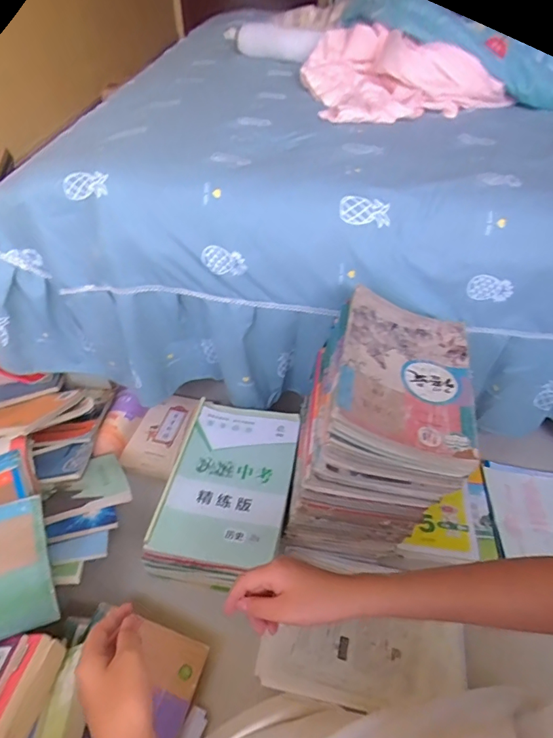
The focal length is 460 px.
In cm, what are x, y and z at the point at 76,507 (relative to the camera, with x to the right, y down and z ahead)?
(-33.1, 23.0, 75.7)

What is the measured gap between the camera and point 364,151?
2.909 ft

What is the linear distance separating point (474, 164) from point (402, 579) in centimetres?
67.3

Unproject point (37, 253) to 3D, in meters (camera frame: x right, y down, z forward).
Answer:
(-0.441, -0.213, 0.841)

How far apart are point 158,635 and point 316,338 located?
21.26 inches

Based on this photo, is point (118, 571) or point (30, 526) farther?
point (118, 571)

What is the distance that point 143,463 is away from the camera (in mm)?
951

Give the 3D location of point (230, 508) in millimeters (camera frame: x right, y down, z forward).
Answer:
(-76, 232, 754)

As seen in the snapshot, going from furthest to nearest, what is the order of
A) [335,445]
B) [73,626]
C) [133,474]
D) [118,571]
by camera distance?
1. [133,474]
2. [118,571]
3. [73,626]
4. [335,445]

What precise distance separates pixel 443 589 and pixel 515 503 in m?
0.571

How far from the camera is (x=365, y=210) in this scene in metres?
0.708

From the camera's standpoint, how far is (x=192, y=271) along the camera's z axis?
2.466 ft

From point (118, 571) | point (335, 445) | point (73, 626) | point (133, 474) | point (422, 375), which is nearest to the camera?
point (335, 445)

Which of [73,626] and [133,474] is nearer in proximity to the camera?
[73,626]

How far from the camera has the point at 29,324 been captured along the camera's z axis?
0.920 m

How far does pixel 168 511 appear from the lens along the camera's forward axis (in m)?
0.741

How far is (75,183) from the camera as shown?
2.382ft

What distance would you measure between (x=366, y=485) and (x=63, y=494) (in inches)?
19.69

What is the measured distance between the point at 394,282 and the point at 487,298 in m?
0.151

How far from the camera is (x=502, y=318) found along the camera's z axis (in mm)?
763

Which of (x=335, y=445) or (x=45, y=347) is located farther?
(x=45, y=347)

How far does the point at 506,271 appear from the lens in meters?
0.711

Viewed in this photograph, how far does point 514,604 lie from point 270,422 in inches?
21.42
